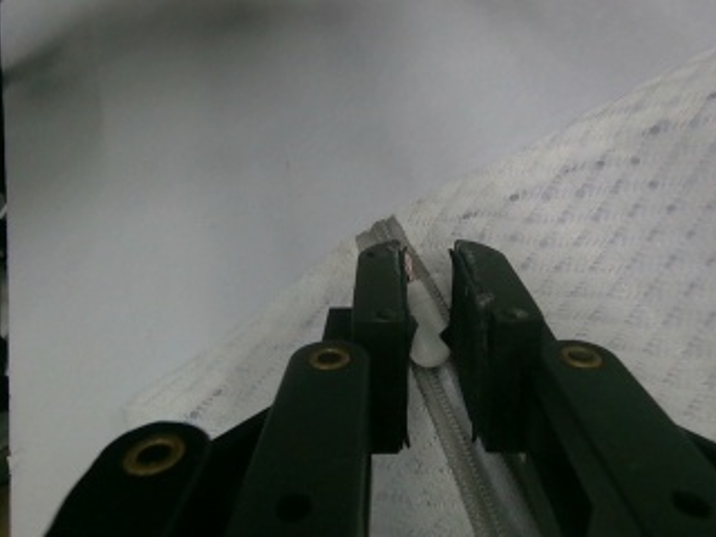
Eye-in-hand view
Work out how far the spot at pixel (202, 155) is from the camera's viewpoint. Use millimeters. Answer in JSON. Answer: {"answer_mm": 163}
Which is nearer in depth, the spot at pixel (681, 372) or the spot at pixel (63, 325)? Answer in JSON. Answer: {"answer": "spot at pixel (681, 372)"}
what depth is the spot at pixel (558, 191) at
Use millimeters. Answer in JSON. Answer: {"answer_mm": 113}
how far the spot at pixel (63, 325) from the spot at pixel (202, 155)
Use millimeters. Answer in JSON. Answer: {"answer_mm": 68}
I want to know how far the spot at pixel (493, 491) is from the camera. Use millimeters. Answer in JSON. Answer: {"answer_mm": 84}
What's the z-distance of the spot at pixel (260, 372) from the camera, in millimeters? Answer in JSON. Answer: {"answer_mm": 125}
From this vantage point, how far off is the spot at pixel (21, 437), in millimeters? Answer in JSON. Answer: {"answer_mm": 148}
